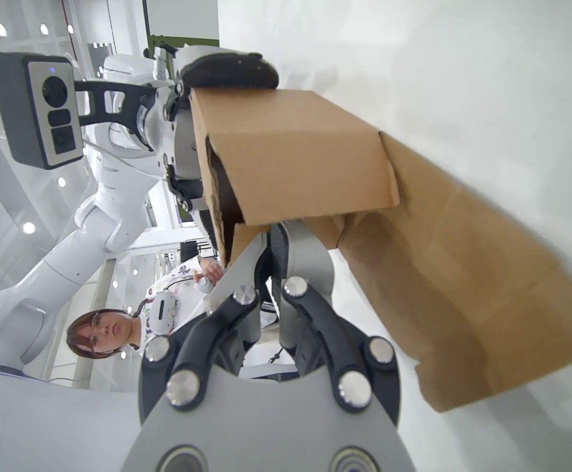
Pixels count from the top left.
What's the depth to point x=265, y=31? Point x=265, y=31 sits about 20.7 cm away.
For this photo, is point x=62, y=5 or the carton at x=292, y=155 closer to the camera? Closer: the carton at x=292, y=155
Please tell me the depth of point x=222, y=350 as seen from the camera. Maybe 7.4 cm.
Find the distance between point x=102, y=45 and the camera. 433.0 cm, roughly.
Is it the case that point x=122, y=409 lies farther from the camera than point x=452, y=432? yes
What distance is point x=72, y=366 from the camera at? I'd estimate 353.1 cm.
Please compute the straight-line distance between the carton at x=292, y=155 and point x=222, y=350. Approximately 7.6 cm.
